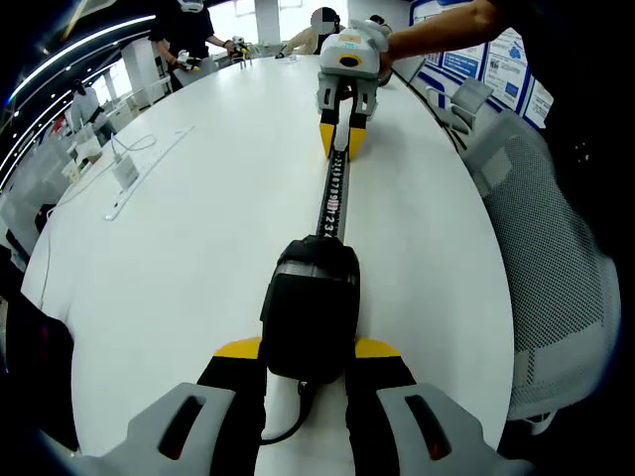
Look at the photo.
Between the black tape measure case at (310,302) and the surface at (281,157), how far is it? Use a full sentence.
The vector from the surface at (281,157) to the black tape measure case at (310,302) has a length of 25.8 cm.
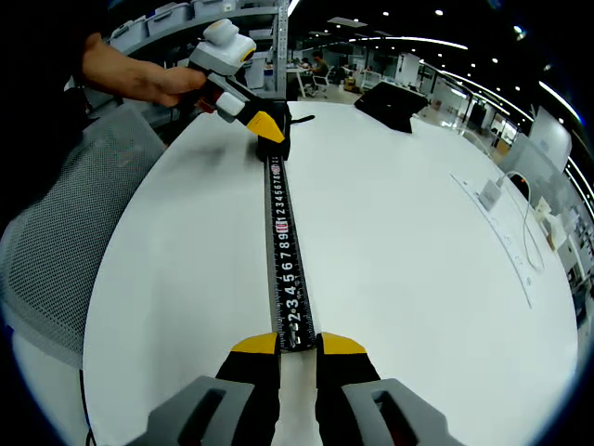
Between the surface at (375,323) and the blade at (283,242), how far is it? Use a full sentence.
The vector from the blade at (283,242) to the surface at (375,323) has a length of 10.0 cm.
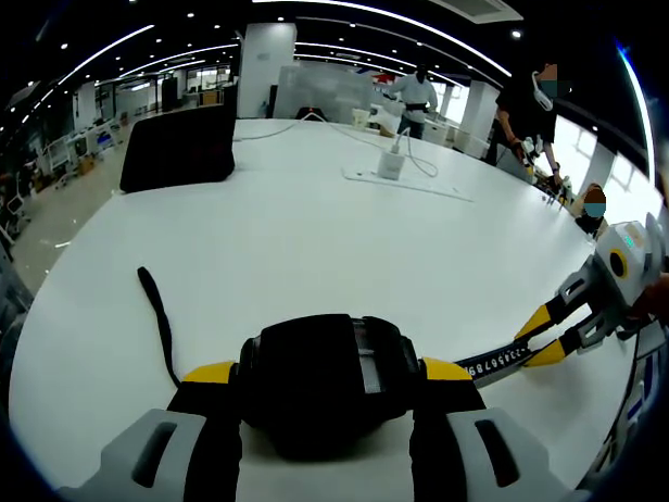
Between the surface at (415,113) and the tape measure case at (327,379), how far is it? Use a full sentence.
The vector from the tape measure case at (327,379) to the surface at (415,113) has a length of 317.1 cm.
